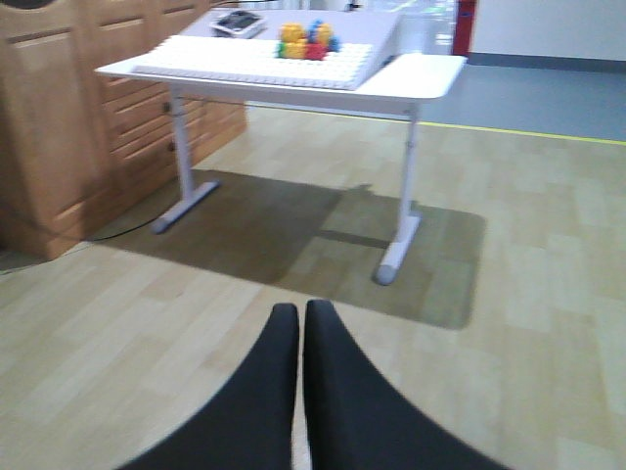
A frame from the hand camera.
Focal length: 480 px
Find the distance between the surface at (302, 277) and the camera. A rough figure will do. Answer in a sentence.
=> The distance between the lens and the surface at (302, 277) is 1.7 meters.
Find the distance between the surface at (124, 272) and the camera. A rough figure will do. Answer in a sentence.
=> The distance between the lens and the surface at (124, 272) is 1.7 meters.
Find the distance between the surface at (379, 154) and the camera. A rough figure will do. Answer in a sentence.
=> The distance between the lens and the surface at (379, 154) is 2.6 meters.
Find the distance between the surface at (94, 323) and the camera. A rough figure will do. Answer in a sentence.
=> The distance between the lens and the surface at (94, 323) is 1.5 meters.
